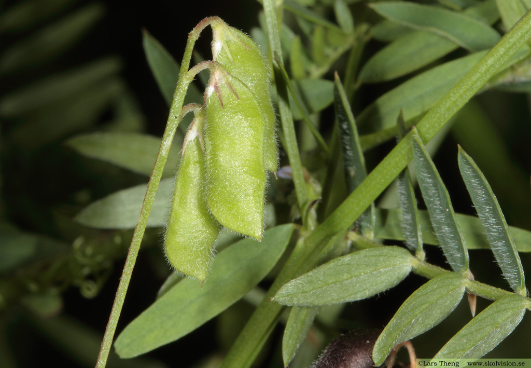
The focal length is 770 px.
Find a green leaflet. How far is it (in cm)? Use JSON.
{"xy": [205, 299], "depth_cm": 4.6}
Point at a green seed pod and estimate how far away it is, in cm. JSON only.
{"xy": [191, 211], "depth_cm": 4.0}
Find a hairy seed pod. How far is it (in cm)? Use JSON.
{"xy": [235, 154], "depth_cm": 3.8}
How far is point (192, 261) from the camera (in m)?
0.041
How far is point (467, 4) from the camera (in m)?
0.052
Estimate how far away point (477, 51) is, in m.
0.050
